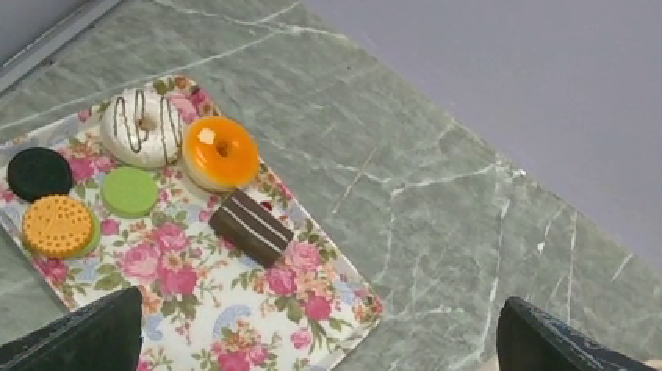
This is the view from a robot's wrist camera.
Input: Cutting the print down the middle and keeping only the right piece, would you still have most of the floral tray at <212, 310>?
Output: No.
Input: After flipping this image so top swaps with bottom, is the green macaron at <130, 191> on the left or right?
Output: Left.
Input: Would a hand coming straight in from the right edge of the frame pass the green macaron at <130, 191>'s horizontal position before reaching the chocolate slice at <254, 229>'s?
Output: No.
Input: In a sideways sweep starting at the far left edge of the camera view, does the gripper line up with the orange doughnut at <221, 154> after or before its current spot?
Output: Before.
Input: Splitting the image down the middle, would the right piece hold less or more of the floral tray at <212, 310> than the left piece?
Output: Less.
